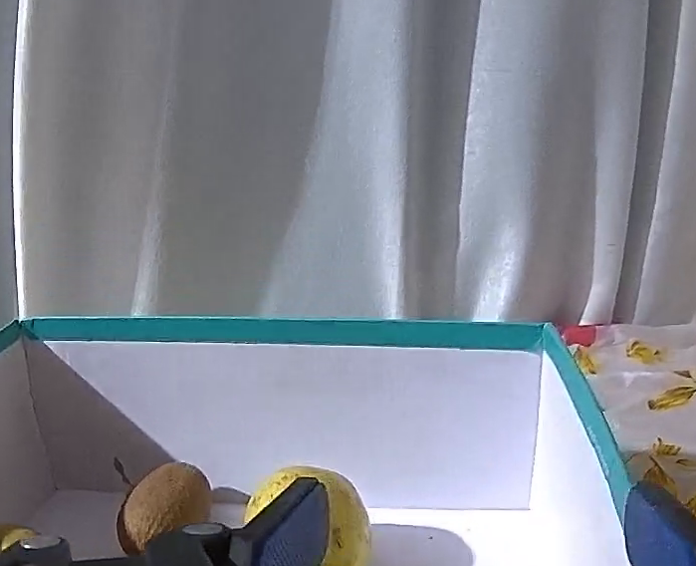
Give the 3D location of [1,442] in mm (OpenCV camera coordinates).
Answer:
(-186, 80, 356)

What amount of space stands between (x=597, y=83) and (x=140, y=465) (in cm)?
41.5

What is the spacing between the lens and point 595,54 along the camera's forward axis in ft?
1.697

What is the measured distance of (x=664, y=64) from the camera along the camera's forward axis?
1.729 ft

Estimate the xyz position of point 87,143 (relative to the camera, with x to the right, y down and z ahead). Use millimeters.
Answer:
(-191, -100, 509)

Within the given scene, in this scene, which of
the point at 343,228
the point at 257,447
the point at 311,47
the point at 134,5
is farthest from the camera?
the point at 343,228

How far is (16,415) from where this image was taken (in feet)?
1.221

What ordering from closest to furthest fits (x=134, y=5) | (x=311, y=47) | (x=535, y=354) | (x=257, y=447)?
1. (x=535, y=354)
2. (x=257, y=447)
3. (x=134, y=5)
4. (x=311, y=47)

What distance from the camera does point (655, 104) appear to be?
540 mm

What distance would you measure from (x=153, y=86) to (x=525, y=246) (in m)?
0.307

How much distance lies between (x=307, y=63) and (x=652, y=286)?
33.9cm

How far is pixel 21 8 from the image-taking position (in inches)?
18.02

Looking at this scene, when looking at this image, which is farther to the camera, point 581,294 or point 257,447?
point 581,294

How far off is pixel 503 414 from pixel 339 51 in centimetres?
29.9

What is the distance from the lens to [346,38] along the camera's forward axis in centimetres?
52.2

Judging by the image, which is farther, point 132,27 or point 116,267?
point 116,267

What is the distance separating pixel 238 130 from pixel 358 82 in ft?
0.310

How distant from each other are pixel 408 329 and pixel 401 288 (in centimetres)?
22.8

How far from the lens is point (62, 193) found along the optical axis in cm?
51.6

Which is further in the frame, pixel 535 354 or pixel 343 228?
pixel 343 228

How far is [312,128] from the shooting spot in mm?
546

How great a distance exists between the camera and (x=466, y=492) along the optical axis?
378 mm

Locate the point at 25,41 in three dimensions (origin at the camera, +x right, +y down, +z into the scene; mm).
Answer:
(-229, -166, 464)
